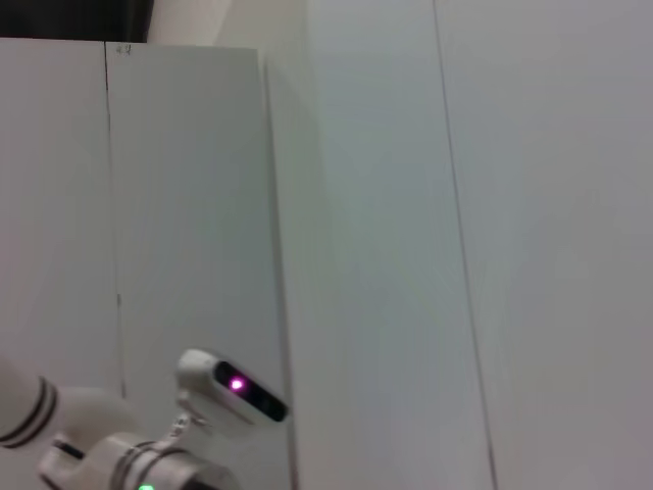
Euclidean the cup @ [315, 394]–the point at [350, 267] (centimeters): No cup in this image
